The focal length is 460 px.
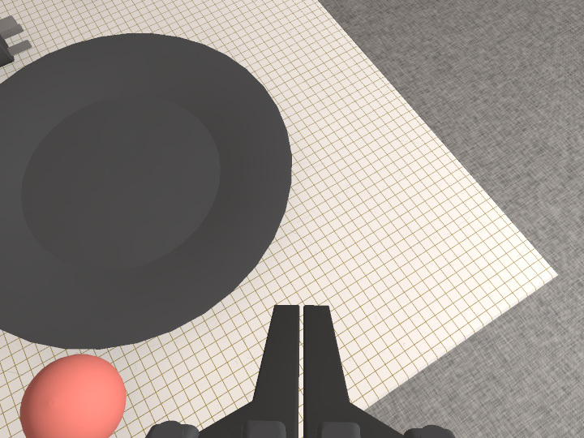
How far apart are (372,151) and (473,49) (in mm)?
1167

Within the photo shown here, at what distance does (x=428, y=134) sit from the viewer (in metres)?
0.38

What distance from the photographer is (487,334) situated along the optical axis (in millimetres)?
1021

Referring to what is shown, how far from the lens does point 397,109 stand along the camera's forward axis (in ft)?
1.27

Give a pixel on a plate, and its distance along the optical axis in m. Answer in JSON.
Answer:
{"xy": [133, 188], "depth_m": 0.353}

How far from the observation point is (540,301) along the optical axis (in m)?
1.05

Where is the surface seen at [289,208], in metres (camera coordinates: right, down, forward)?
(-0.002, -0.008, 0.351)

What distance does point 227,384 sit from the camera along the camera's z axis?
0.989 ft

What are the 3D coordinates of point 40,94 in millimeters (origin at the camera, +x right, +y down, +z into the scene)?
(-210, -104, 380)

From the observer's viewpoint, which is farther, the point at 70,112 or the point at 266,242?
the point at 70,112

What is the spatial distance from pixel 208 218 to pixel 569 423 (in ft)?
3.22

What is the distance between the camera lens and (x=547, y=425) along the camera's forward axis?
949mm

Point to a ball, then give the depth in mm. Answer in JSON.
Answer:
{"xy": [74, 399], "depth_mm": 247}

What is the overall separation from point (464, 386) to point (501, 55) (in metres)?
0.94

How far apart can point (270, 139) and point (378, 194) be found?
0.310ft

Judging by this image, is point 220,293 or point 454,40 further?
point 454,40

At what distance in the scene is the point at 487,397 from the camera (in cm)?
97.1

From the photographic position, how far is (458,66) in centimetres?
131.7

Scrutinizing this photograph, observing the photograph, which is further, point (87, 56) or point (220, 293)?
point (87, 56)
